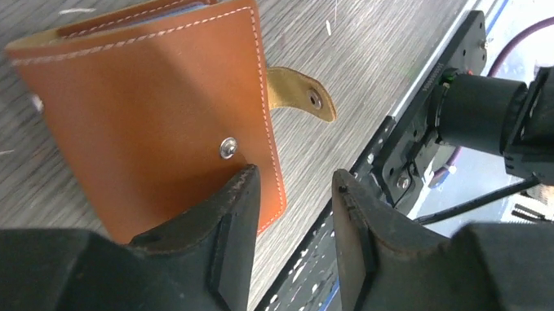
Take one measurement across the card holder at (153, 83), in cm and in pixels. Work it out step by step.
Actual size ~ 7.1 cm
Edge pixels: (73, 171), (265, 66)
Size in pixels = sqrt((265 - 73)**2 + (171 - 66)**2) = 219 px
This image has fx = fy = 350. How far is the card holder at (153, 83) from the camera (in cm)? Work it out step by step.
Distance from the camera = focal length * actual size / size in pixels = 350 * 7.1 / 219 = 11.3 cm
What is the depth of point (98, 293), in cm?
3.6
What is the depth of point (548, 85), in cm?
24.9
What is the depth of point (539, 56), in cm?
55.2
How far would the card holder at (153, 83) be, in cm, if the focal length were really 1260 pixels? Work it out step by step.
Distance from the camera = focal length * actual size / size in pixels = 1260 * 7.1 / 219 = 40.8 cm
